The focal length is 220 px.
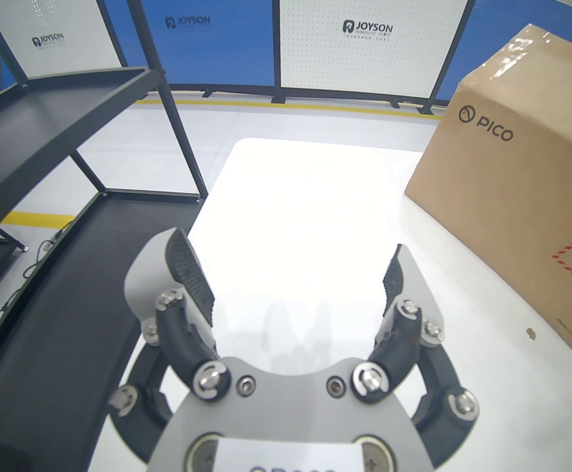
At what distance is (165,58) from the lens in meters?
1.846

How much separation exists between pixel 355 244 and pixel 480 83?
224 millimetres

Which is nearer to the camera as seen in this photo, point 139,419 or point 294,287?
point 139,419

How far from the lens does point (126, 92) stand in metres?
0.332

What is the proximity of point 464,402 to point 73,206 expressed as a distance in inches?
69.47

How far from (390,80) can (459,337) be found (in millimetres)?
2451

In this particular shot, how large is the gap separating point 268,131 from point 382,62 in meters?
1.215

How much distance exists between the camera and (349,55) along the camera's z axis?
1806mm

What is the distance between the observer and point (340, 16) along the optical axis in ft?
5.232

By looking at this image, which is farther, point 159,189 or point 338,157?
point 159,189

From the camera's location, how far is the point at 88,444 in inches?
12.41

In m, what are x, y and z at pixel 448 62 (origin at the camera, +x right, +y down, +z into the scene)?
(1.408, -1.564, 1.756)

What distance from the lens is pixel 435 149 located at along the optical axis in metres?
0.277

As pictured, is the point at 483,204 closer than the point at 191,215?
Yes

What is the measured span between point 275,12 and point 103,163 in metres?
1.750

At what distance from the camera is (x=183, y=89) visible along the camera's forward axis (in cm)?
205.7

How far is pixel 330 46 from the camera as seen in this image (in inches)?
69.33

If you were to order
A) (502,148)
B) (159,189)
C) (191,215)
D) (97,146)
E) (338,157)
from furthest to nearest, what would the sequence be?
1. (97,146)
2. (159,189)
3. (191,215)
4. (338,157)
5. (502,148)

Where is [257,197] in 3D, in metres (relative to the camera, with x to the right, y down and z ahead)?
(-0.052, -0.063, 0.337)

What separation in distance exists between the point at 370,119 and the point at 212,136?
55.14 inches

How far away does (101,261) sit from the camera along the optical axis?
54.3cm

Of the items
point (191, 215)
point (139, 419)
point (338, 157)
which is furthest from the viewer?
point (191, 215)

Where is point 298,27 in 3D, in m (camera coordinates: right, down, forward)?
(0.055, -1.723, 1.667)
